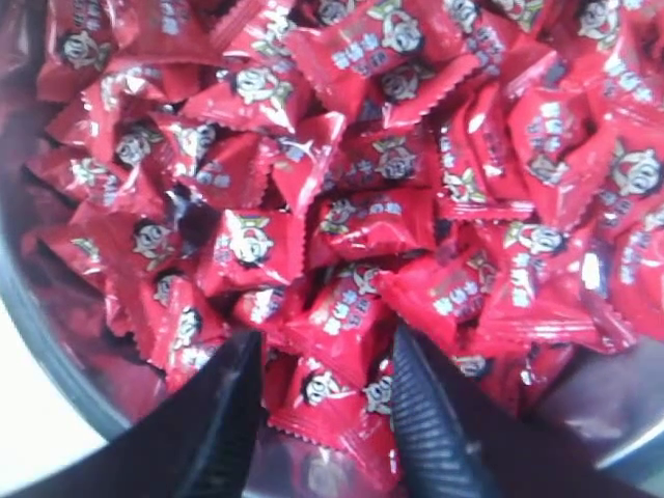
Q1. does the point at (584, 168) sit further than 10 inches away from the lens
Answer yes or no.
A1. No.

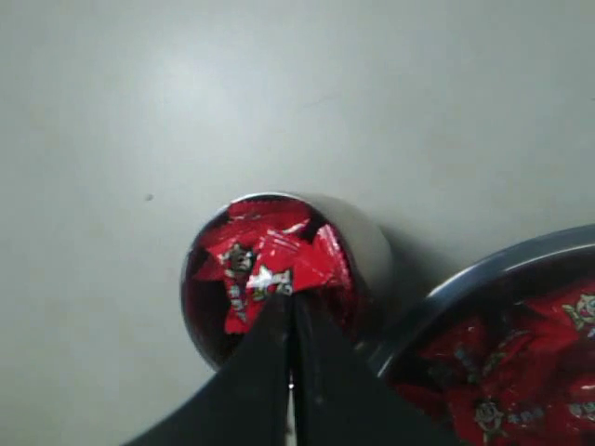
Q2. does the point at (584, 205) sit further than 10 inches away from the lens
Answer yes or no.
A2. No.

